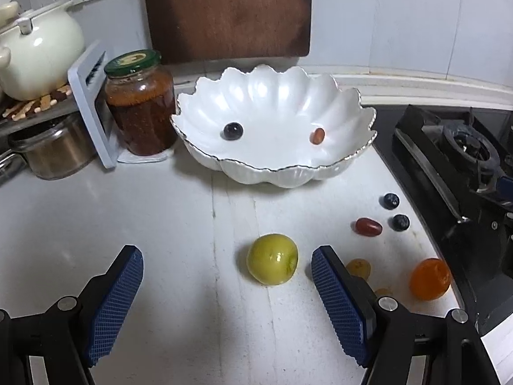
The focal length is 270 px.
[request] need width of the green apple
[reply] 4.7 centimetres.
[request] Which is more close to camera, the green apple or the bowl?
[reply] The green apple.
[request] what's the real distance the jar near x=141, y=102 to the green apple near x=272, y=258
[reply] 24.9 centimetres.
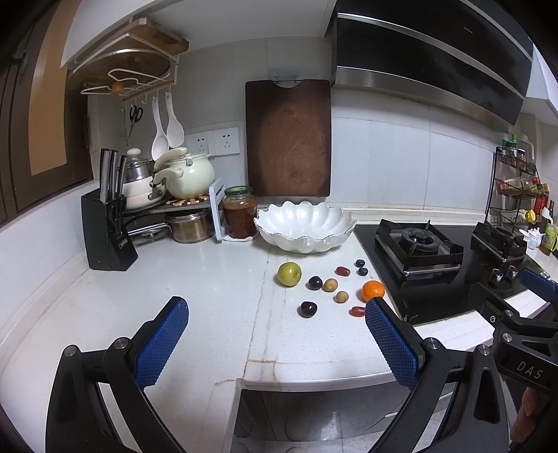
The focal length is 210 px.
[request] Which is more close to camera, the white bowl or the desk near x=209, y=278?
[reply] The desk.
[request] what's the real distance the green apple near x=289, y=274 to the white bowl near x=303, y=223
[reply] 30.9 centimetres.
